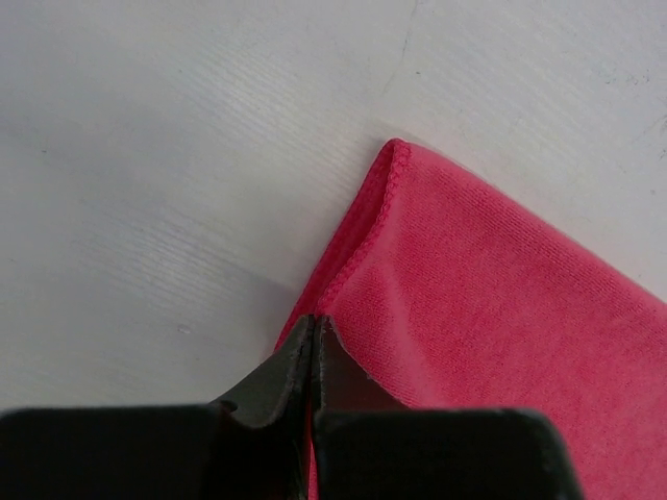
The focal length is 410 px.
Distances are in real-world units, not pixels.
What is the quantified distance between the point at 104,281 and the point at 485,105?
166mm

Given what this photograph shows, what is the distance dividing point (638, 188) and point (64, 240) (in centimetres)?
24.1

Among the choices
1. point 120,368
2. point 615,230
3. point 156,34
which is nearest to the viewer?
point 156,34

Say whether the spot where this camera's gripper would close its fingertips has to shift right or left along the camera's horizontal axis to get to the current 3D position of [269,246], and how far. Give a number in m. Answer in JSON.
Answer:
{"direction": "left", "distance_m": 0.020}

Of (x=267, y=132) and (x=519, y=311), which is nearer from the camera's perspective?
(x=267, y=132)

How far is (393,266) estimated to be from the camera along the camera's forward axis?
0.165 metres

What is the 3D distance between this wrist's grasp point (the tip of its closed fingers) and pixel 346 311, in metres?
0.019

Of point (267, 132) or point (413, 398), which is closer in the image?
point (267, 132)

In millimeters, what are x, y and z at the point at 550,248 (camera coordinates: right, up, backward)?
(89, 2, -171)

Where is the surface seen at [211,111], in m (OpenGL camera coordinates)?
(-0.048, 0.052, -0.149)

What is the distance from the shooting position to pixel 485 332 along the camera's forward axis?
17.7 cm

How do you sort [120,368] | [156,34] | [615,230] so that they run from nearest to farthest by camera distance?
[156,34] < [120,368] < [615,230]

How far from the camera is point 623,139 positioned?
17.6 cm

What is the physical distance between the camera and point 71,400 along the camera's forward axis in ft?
0.531

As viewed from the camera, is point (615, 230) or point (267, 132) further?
point (615, 230)

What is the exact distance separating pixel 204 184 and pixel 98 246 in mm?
46

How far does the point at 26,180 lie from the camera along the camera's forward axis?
145 millimetres

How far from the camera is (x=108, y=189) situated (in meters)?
0.149

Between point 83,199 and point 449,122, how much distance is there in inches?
5.64

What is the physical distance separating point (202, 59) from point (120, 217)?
0.066 m

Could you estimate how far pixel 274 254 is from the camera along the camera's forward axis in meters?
0.163

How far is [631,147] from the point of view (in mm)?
177

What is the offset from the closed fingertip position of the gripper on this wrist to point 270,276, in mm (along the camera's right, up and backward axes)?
(-20, 15, -16)

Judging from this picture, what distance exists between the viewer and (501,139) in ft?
0.550

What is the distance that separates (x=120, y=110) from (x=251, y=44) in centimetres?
5.3

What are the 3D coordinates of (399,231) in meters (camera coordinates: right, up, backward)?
(0.024, 0.009, -0.163)

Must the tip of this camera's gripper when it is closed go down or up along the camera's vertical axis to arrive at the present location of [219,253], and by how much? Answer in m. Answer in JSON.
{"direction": "up", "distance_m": 0.024}
